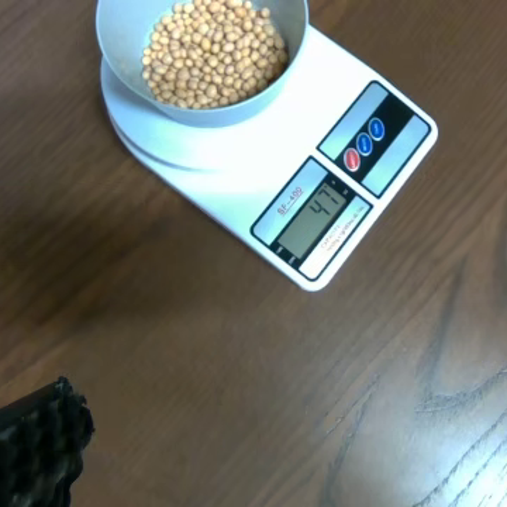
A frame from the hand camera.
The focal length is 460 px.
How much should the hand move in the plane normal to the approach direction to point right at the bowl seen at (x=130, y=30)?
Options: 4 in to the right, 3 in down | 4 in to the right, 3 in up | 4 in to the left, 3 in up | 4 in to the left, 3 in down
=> 4 in to the left, 3 in up
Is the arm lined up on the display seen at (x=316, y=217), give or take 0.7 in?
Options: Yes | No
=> No
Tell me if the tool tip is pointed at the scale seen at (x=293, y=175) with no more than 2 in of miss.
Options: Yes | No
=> Yes
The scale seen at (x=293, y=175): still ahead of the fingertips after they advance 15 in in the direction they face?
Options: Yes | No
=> No
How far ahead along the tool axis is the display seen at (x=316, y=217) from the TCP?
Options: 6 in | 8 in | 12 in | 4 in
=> 8 in
